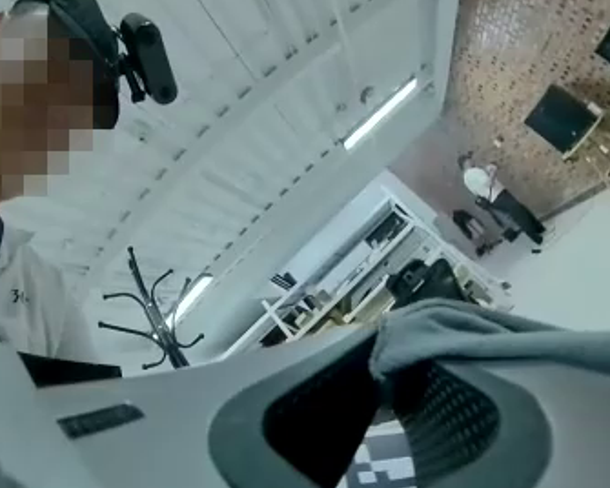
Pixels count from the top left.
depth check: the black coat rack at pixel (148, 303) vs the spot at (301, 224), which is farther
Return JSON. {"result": "spot at (301, 224)"}
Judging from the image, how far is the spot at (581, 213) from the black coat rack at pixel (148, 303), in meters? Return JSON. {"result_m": 3.80}
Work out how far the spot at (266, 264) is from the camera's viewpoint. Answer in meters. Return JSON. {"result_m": 4.16}
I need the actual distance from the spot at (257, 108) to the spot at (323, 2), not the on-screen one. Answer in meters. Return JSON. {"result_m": 1.00}
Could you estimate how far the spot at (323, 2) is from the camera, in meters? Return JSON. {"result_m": 1.65}
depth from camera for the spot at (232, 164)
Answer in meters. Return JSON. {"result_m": 2.63}
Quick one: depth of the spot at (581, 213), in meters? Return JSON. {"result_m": 2.07}
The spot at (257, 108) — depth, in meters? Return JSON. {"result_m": 2.02}
